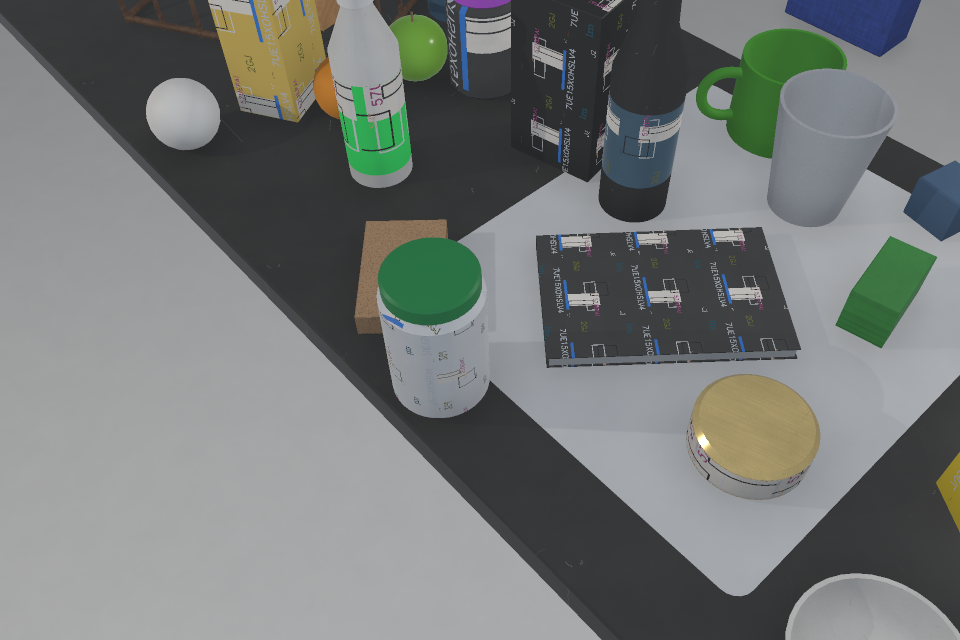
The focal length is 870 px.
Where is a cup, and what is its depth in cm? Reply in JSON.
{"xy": [822, 158], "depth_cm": 67.9}
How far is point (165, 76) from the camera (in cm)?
91.7
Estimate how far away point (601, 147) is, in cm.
77.9
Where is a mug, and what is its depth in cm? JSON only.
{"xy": [761, 91], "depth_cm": 76.3}
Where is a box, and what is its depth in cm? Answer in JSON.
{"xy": [885, 291], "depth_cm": 64.5}
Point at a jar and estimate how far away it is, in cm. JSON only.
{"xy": [435, 326], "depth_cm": 55.4}
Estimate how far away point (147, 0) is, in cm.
100.2
